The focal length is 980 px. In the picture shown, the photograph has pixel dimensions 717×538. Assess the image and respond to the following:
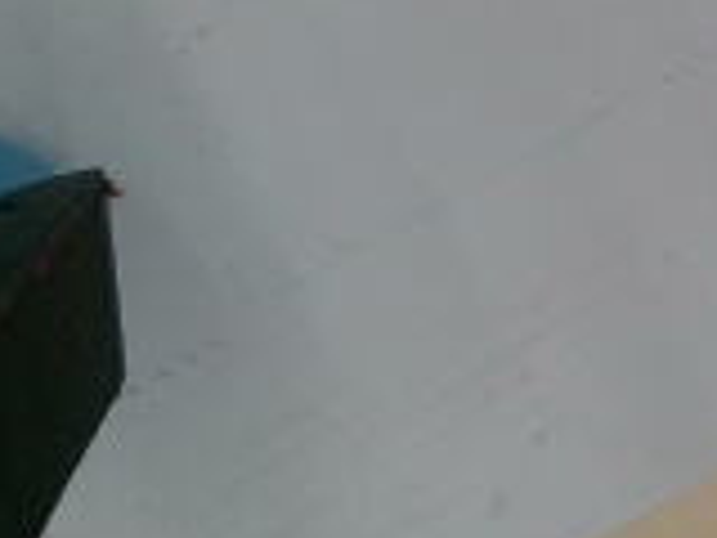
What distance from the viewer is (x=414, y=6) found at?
28.9 cm

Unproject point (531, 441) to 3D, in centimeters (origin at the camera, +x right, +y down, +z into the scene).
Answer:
(5.6, 5.5, 31.8)

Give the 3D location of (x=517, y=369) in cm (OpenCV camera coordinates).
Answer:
(5.1, 3.2, 31.3)

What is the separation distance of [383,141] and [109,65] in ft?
0.278

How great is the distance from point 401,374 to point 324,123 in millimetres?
83

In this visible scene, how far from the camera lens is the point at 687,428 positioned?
319 millimetres

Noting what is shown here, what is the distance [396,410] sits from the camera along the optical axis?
0.315 metres

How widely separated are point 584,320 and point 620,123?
0.064 m

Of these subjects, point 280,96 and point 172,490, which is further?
point 172,490

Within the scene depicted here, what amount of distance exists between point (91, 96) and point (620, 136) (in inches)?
6.38

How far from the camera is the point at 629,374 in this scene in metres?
0.314

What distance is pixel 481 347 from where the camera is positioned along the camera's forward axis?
0.312m

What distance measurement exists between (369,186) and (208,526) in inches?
4.70

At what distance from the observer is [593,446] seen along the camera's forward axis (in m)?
0.319

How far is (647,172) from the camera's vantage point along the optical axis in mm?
301

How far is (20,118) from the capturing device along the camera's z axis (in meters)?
0.295

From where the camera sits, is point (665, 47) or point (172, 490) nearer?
point (665, 47)

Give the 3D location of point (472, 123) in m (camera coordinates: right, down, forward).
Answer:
(0.036, -0.045, 0.297)

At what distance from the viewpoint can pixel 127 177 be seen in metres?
0.299

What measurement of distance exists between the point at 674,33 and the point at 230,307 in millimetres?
162

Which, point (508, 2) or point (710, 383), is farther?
point (710, 383)
